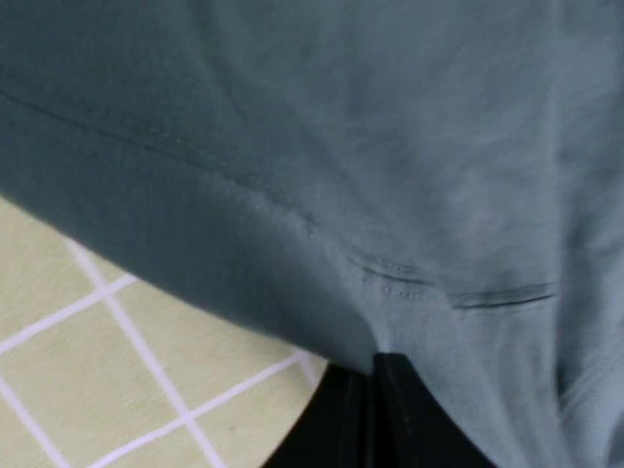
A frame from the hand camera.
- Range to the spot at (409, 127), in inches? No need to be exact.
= 6
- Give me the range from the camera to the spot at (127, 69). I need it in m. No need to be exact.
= 0.15
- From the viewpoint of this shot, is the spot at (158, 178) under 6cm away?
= no
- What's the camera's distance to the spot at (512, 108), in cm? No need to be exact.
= 16
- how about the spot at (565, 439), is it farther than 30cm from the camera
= no
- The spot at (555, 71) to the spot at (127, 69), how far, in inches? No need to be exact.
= 4
